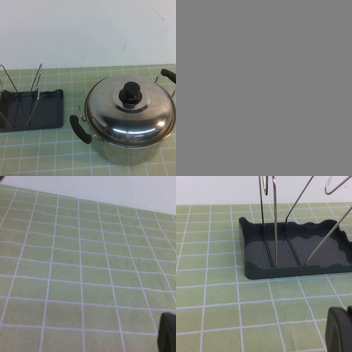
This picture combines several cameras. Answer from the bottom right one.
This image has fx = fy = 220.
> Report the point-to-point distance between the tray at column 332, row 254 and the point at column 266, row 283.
It comes to 6.2 inches.
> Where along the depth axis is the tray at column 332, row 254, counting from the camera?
Maybe 17.4 inches.
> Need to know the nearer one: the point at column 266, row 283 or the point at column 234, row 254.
Looks like the point at column 266, row 283.
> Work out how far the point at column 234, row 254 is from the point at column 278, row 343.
~8.1 inches
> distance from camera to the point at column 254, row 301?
Around 13.2 inches.
